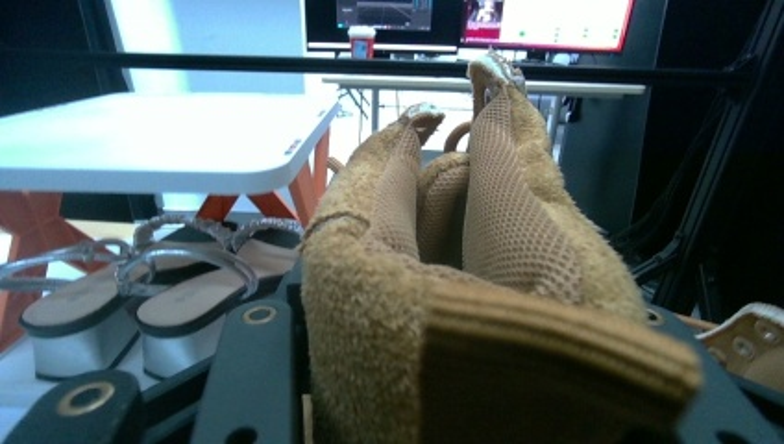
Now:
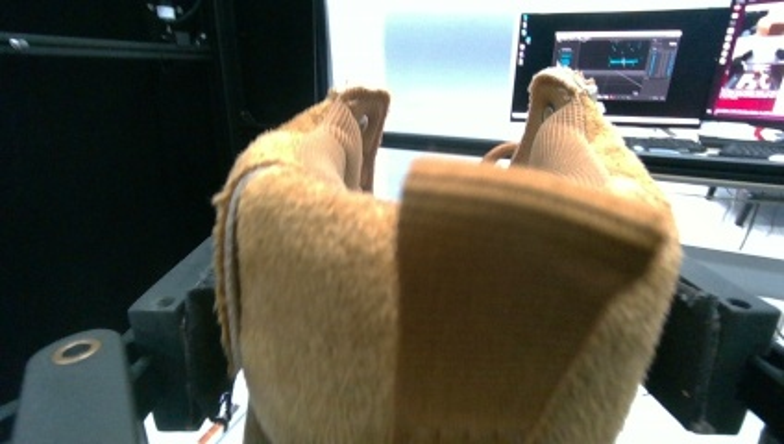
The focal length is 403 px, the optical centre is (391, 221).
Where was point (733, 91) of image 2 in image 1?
[474, 23]
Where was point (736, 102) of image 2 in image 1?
[477, 32]
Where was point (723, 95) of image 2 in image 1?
[469, 26]
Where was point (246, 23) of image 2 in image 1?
out of view
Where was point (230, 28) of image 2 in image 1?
out of view
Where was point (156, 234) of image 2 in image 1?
out of view
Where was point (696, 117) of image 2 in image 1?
[453, 45]
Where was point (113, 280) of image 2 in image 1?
out of view
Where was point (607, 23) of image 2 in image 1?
out of view
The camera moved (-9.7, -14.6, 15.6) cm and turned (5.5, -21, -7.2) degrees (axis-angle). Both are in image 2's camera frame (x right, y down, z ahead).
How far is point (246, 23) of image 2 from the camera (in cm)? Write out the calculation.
Match in image 1: out of view, so can't triangulate
Estimated depth ≈ 123.0 cm
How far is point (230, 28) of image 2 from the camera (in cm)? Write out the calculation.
Match in image 1: out of view, so can't triangulate
Estimated depth ≈ 122.1 cm
